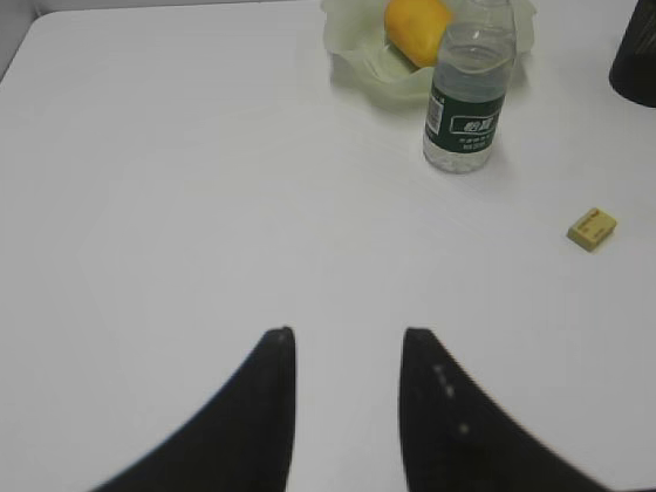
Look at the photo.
### Calculate the distance from the surface at [106, 205] to the surface at [65, 93].
[A] 10 cm [B] 17 cm
B

### What's the camera depth reading for the surface at [196, 45]?
[A] 251 cm [B] 99 cm [C] 62 cm [D] 157 cm
C

### Which one is less deep in the scene, the surface at [583, 169] or the surface at [302, 18]?
[A] the surface at [302, 18] [B] the surface at [583, 169]
B

### Looking at this photo, what's the depth of the surface at [65, 93]?
[A] 20 cm [B] 12 cm [C] 34 cm [D] 57 cm
D

### Distance of the surface at [302, 18] relative to the surface at [241, 277]?
[A] 36 cm [B] 18 cm
A

